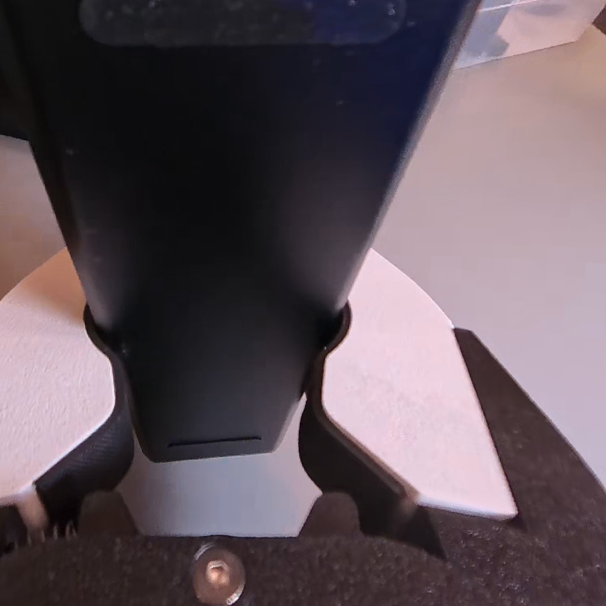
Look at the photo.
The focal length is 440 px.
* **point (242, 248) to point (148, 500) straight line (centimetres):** 13.1
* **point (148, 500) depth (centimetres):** 16.1
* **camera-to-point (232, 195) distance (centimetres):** 6.0
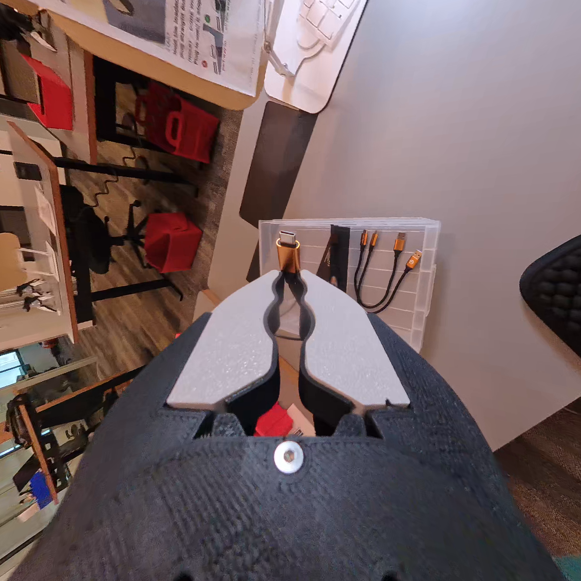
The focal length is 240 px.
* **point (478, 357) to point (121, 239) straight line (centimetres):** 266.5
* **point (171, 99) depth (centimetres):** 143.7
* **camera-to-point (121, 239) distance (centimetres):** 222.8
